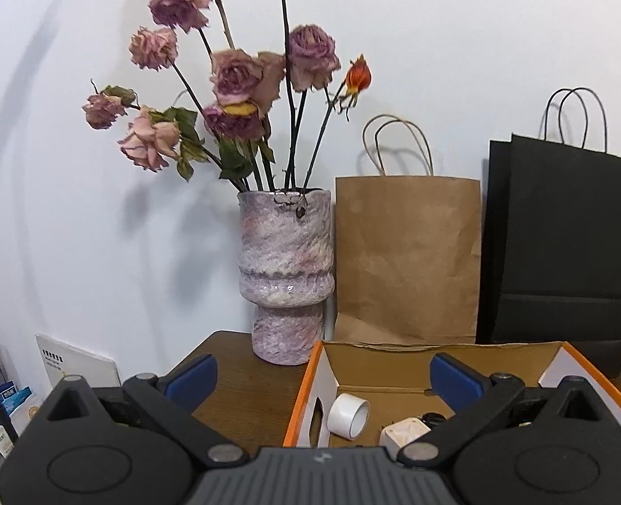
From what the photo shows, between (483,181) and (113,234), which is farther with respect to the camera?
(113,234)

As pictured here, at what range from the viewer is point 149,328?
65.5 centimetres

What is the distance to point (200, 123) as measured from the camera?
0.460 m

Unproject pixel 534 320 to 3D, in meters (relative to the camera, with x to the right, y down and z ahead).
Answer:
(0.292, 0.084, 0.358)

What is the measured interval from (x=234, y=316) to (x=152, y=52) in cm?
45.9

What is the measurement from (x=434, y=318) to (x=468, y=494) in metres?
0.411

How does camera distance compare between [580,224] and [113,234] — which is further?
[113,234]

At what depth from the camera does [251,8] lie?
473 millimetres

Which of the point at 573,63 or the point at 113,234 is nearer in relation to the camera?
the point at 573,63

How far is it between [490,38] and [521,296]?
0.403m

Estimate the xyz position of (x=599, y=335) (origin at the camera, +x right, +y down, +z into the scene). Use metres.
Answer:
(0.411, 0.112, 0.332)

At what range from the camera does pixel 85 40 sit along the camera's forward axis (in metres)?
0.560

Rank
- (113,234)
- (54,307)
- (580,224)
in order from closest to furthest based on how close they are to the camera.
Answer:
(580,224) → (113,234) → (54,307)

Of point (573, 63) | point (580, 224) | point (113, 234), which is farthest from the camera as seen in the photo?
point (113, 234)

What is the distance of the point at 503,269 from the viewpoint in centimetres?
36.3

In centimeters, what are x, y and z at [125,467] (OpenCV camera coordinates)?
(-3.6, 4.0, 4.6)

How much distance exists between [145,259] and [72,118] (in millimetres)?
417

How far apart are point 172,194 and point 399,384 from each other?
19.64 inches

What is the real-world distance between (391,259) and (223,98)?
0.292 metres

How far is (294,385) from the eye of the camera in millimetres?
409

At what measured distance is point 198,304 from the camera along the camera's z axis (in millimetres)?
608

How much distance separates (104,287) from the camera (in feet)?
2.192

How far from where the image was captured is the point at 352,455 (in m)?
0.056
